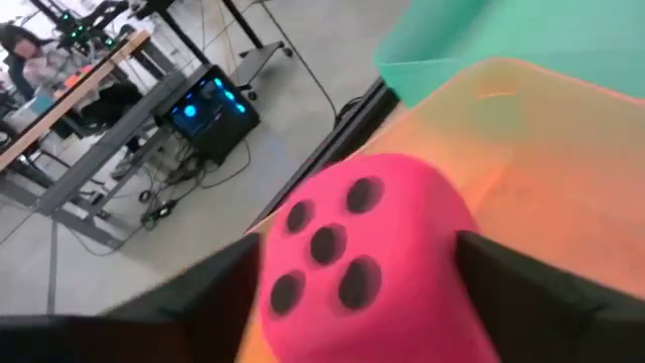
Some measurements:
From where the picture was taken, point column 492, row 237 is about 0.2 m away.
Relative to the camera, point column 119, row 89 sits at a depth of 2.2 m.
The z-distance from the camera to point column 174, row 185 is 2.4 m.
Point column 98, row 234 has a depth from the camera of 2.1 m.
